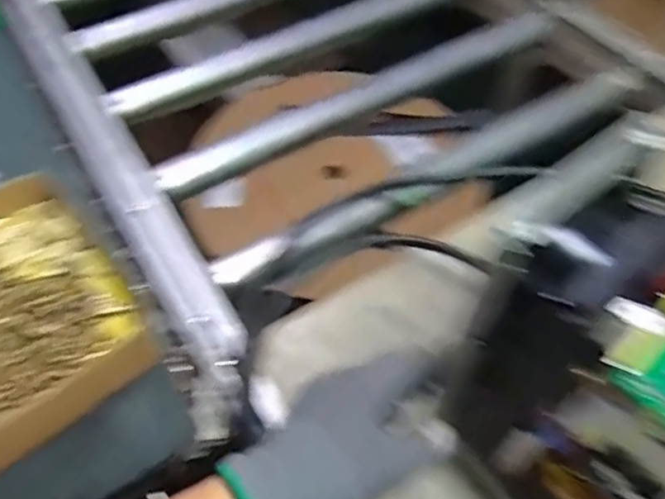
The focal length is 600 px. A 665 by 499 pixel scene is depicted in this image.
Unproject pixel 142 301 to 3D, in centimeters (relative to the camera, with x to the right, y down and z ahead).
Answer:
(-16.4, 4.5, 51.6)

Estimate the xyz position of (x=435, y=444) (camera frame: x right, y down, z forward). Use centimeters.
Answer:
(6.2, 11.9, 37.9)

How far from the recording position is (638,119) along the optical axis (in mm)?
714

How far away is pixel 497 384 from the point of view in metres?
0.402

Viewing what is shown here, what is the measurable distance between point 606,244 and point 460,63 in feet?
1.722

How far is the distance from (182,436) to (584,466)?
27.3 centimetres

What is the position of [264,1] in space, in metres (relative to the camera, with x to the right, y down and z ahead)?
(-0.109, -0.397, 0.943)

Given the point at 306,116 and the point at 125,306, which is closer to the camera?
the point at 125,306

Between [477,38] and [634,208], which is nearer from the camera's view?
[634,208]

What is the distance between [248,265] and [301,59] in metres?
0.385

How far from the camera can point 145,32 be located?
87.6cm

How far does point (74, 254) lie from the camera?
514mm

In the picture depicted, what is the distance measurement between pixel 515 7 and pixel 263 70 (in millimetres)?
441

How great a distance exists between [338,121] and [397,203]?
0.159 m

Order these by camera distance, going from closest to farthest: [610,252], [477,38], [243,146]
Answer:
[610,252] → [243,146] → [477,38]

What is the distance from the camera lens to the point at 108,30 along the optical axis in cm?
85.2

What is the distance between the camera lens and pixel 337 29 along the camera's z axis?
2.820 feet

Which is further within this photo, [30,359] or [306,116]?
[306,116]

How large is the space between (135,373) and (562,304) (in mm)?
320

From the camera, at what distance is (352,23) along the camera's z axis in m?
0.866

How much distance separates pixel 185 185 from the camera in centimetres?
67.1

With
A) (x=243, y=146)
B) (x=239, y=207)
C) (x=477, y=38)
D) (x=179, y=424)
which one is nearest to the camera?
(x=179, y=424)

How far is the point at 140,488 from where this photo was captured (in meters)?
0.440
